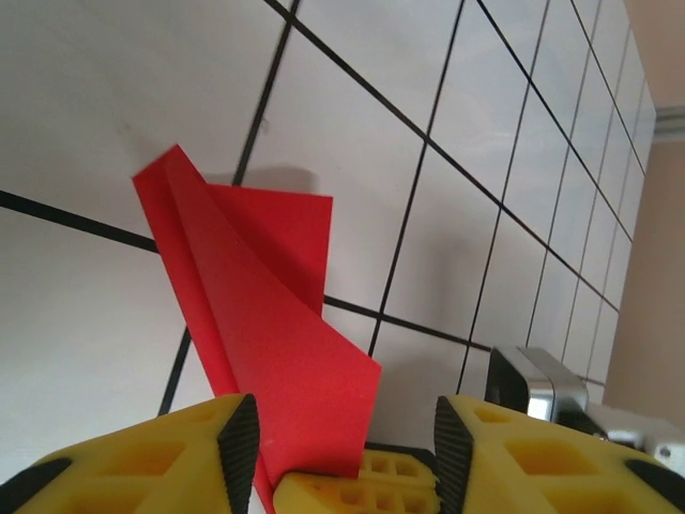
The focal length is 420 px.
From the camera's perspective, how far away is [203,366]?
0.153 m

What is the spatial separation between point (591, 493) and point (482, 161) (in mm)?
246

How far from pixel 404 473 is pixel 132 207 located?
0.157 meters

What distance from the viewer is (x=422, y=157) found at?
9.08 inches

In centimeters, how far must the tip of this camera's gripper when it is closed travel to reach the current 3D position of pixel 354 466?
9.3

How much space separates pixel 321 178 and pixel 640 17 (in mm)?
518

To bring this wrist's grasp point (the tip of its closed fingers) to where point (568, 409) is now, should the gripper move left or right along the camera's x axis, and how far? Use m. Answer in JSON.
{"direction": "right", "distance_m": 0.081}

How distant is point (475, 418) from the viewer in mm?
77

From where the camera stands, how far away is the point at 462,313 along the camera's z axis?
0.278m

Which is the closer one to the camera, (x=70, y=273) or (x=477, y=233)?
(x=70, y=273)

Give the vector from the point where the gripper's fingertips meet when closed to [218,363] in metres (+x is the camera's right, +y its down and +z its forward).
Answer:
(-0.046, 0.004, 0.061)

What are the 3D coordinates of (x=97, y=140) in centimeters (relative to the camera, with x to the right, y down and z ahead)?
(-7.1, -3.5, 12.3)

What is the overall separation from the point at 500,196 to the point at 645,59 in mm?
419

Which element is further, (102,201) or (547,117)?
(547,117)

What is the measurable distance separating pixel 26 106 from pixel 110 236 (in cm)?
4.0

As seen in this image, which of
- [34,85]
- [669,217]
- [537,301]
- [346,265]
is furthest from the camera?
[669,217]

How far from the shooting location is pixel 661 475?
0.197ft

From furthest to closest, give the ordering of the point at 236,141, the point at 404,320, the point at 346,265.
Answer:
the point at 404,320 > the point at 346,265 > the point at 236,141

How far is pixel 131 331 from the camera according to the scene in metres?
0.135

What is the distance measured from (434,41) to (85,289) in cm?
20.7

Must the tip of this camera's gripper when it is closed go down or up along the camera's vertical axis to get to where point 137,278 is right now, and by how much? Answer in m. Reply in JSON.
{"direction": "up", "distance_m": 0.028}

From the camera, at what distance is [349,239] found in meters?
0.199

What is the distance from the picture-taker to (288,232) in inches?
6.61

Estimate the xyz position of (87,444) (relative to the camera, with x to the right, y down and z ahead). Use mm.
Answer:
(-41, 30, 69)

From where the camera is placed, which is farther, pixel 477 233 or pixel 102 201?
pixel 477 233

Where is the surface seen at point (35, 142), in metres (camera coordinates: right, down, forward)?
(-0.082, -0.031, 0.113)

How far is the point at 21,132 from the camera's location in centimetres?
11.0
